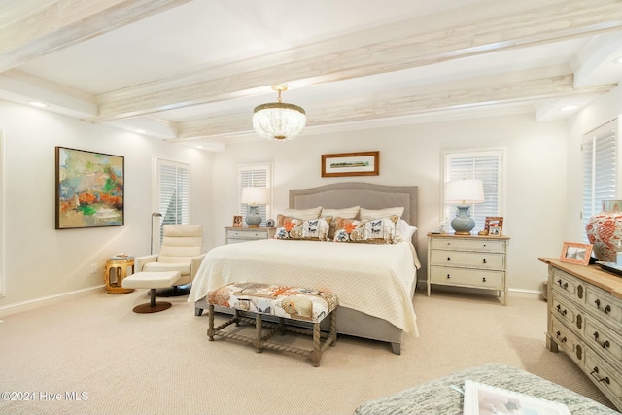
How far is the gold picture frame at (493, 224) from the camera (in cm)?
393.3
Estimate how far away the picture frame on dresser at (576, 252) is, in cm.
224.0
